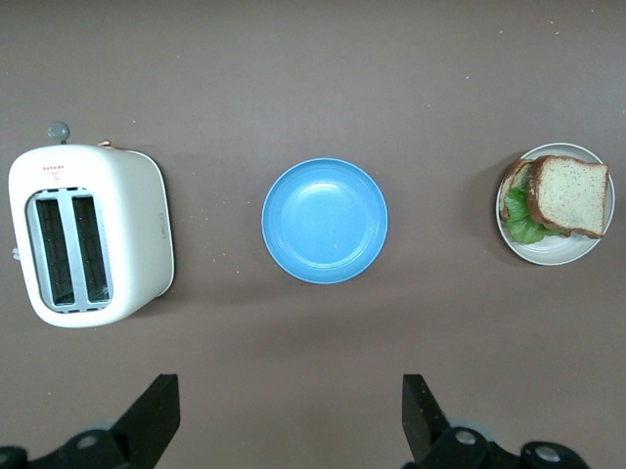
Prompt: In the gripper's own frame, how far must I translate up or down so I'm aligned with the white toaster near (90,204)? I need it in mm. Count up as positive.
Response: 78

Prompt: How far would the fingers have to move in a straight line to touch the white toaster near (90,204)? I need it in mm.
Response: 428

